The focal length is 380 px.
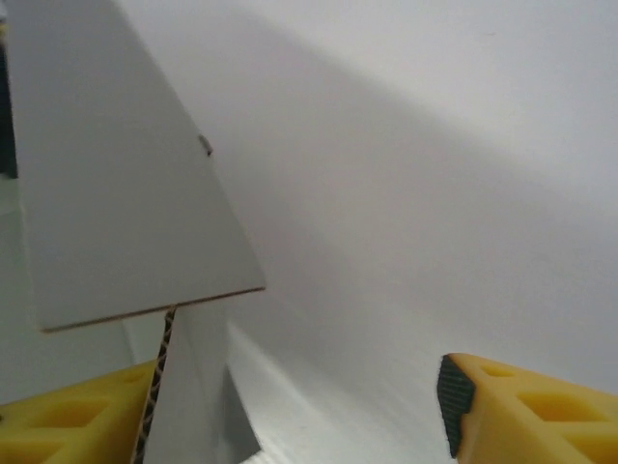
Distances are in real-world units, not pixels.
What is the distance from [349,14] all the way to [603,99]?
148 mm

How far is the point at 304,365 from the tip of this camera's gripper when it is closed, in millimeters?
102

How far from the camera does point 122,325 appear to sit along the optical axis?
22.3cm

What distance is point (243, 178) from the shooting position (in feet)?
0.744

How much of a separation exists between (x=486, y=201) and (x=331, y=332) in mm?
100

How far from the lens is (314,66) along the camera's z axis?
0.233 meters

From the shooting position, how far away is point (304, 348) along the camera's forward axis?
0.192m

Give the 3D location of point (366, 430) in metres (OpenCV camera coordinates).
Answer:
(0.026, 0.093, 0.175)

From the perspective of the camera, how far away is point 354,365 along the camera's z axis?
0.184 m

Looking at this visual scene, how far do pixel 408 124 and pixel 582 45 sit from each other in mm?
93

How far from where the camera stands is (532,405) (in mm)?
71

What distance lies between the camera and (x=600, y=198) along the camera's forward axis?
17.2 centimetres

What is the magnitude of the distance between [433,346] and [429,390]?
0.064 ft

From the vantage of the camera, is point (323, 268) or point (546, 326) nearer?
point (546, 326)

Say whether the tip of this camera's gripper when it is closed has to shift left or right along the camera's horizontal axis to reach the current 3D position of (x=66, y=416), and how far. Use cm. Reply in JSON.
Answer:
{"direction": "left", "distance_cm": 4.8}

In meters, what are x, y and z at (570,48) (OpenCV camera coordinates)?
(0.133, -0.094, 0.192)

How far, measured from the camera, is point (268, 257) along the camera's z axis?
0.689 feet

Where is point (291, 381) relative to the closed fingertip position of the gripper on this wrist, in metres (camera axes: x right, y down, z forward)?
(-0.011, 0.040, 0.096)

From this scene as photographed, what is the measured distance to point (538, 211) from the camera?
17.8cm

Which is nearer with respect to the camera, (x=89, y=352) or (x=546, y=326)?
(x=546, y=326)

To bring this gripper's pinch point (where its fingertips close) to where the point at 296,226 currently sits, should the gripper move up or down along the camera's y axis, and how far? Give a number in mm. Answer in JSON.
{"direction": "up", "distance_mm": 38}

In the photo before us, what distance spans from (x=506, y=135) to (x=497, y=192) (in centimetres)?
3.1

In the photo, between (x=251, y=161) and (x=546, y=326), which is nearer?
(x=546, y=326)

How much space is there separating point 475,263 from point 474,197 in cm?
3.3

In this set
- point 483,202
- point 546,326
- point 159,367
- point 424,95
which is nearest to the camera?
point 159,367

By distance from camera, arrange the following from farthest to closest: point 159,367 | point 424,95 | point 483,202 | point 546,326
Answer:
point 424,95, point 483,202, point 546,326, point 159,367

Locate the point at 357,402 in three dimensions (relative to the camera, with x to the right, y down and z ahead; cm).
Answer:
(2.2, 8.2, 17.9)
